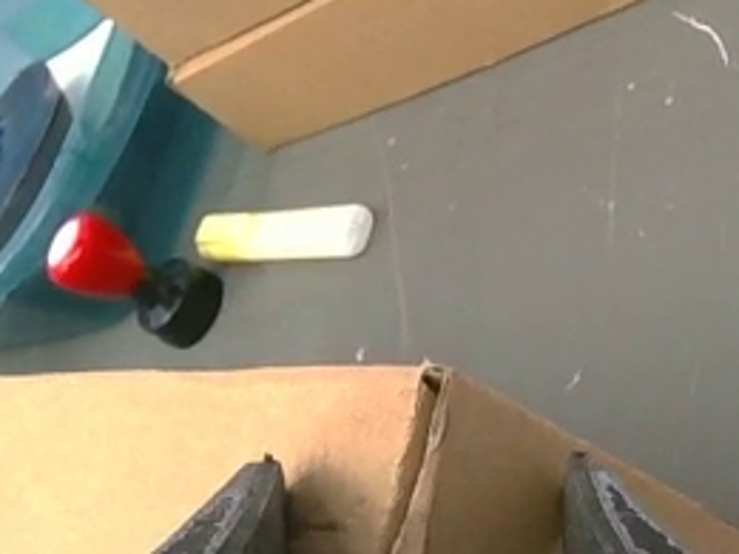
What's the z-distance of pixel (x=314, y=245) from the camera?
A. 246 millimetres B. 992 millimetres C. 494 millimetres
C
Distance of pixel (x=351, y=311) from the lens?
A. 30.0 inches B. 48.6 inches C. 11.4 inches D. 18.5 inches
D
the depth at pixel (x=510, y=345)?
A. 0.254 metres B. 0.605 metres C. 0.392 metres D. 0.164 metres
C
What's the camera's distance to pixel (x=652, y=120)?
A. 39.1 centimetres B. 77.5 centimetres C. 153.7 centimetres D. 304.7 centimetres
A
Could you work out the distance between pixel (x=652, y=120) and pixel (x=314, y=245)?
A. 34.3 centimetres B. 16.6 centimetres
B
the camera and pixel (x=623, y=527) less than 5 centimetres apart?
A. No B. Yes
A
